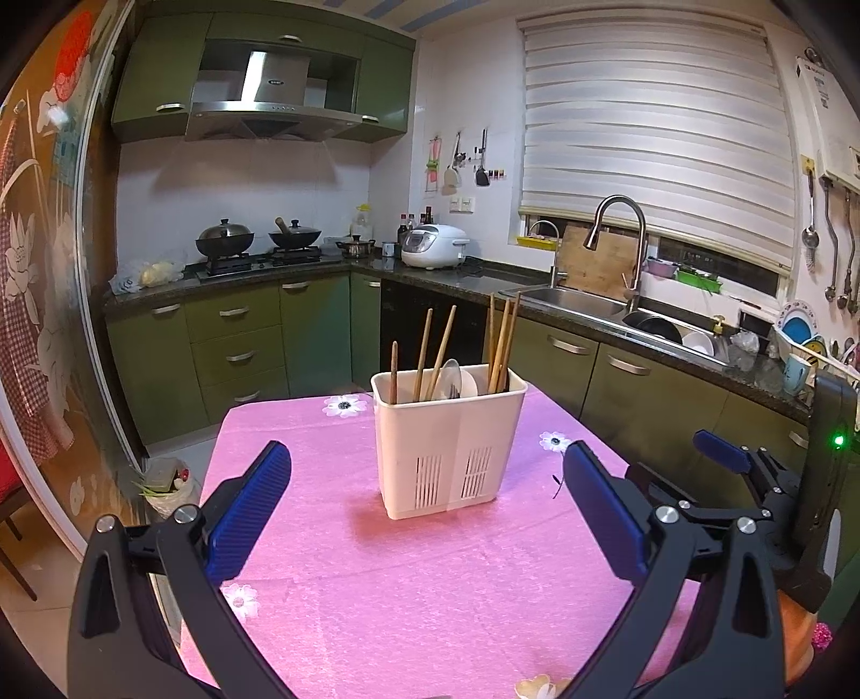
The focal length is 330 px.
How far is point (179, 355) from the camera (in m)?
1.187
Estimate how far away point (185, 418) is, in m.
1.280
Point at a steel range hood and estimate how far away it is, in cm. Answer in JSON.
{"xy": [264, 105], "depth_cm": 111.3}
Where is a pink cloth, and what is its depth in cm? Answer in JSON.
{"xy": [473, 600], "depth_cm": 24.3}
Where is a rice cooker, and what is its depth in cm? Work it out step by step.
Pixel: (431, 246)
Opposite edges: (402, 246), (465, 246)
Apparent size = 465 - 402 = 63 px
Physical size: about 30.7 cm
Distance from the camera = focal length * physical size / apparent size = 330 * 30.7 / 63 = 160.8 cm
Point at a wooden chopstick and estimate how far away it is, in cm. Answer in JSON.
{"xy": [419, 377], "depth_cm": 32.7}
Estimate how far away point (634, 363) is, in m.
0.763
